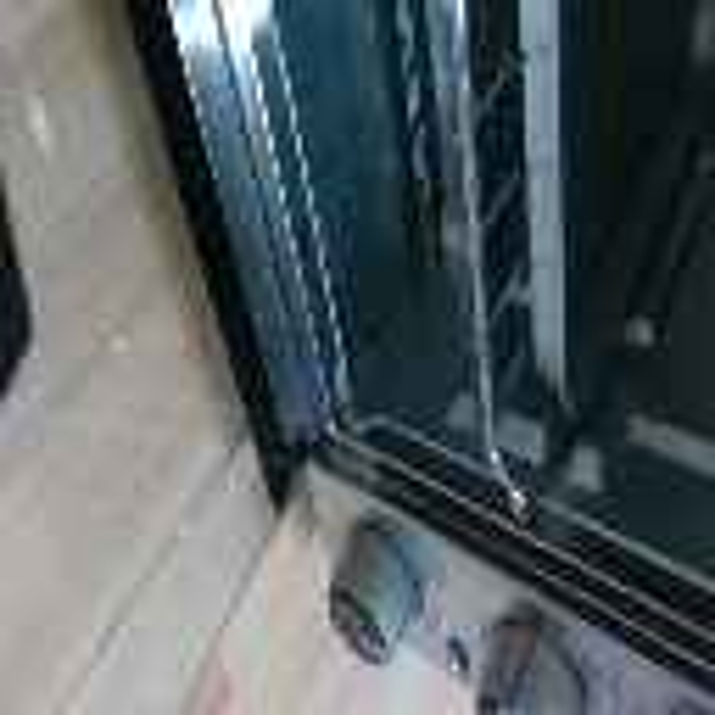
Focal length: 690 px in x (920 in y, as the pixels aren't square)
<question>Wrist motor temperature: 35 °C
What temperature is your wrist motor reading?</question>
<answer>My wrist motor is reading 35 °C.</answer>
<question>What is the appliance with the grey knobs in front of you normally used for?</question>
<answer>Baking and roasting food.</answer>
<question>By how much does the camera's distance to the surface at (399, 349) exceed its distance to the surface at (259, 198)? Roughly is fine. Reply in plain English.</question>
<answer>Just about 0.06 m.</answer>
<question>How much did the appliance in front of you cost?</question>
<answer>I can't tell from the photo how much it cost.</answer>
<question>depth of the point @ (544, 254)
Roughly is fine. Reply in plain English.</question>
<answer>About 0.21 m.</answer>
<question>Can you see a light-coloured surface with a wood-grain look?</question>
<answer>Yes, there is a light wood-look surface in view.</answer>
